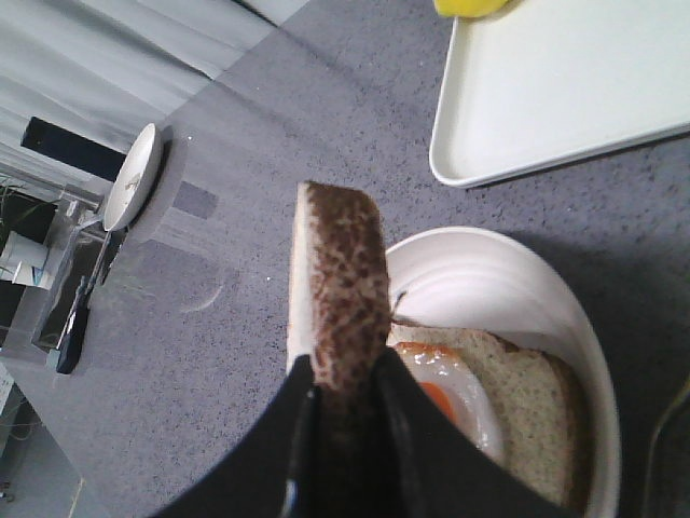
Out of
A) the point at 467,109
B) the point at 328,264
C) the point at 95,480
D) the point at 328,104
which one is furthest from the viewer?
the point at 95,480

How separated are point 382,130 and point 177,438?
1.058 ft

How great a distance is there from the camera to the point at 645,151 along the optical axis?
228 millimetres

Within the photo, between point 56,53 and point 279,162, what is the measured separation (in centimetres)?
66.4

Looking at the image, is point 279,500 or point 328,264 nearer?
point 279,500

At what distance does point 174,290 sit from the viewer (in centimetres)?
63.2

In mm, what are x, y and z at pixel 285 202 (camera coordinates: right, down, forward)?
(-51, -40, 480)

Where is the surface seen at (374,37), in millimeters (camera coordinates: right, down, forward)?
(29, -182, 465)

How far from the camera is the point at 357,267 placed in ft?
0.358

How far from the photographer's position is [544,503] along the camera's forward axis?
61 mm

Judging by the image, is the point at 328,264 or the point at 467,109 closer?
the point at 328,264

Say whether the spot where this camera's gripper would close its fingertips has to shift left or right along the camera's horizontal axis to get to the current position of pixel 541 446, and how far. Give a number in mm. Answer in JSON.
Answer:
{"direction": "right", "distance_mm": 70}

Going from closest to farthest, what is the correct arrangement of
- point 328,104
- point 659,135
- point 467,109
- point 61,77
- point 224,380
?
1. point 659,135
2. point 467,109
3. point 224,380
4. point 328,104
5. point 61,77

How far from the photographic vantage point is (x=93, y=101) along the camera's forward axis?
1.085 m

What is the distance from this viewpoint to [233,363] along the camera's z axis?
443 millimetres

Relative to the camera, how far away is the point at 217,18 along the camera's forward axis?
73.2 centimetres

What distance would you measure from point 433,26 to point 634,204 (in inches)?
9.18

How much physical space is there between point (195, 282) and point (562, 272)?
0.437 meters

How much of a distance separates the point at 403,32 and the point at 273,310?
0.805 ft

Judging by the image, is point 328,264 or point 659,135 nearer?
point 328,264

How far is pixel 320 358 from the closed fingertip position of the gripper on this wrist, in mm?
19

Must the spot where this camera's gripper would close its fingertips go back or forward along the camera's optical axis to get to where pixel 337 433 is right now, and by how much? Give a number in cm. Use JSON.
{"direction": "back", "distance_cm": 1.9}

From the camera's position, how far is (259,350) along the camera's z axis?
0.417 metres

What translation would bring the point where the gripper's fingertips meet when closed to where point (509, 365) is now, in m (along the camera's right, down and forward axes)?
(0.065, 0.016, 0.098)

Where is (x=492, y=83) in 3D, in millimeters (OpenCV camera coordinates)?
(90, -97, 320)

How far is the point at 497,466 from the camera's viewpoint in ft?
0.232

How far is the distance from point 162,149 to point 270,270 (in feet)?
1.868
